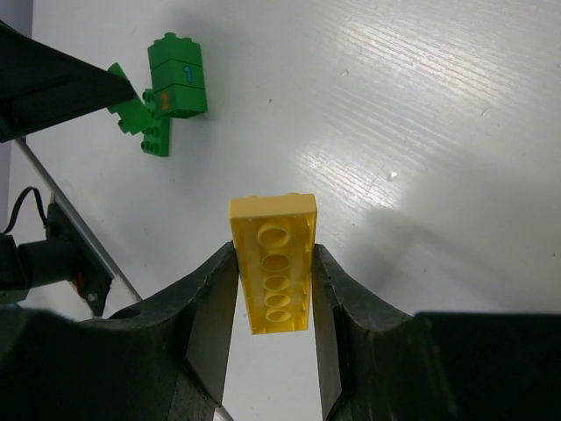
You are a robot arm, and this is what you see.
Question: Give the 3D distance separating the long yellow lego at (x=272, y=261) and the spot at pixel (x=419, y=216).
(1) 3.8 centimetres
(2) 6.1 centimetres
(3) 9.9 centimetres
Answer: 3

Question: Identify the one closer to the camera: the spot at pixel (x=419, y=216) or the long yellow lego at (x=272, y=261).
(1) the long yellow lego at (x=272, y=261)
(2) the spot at pixel (x=419, y=216)
Answer: 1

Question: Does the gap between the lens and the spot at pixel (x=327, y=392) exceed 5.3 centimetres?
(1) No
(2) Yes
Answer: 2

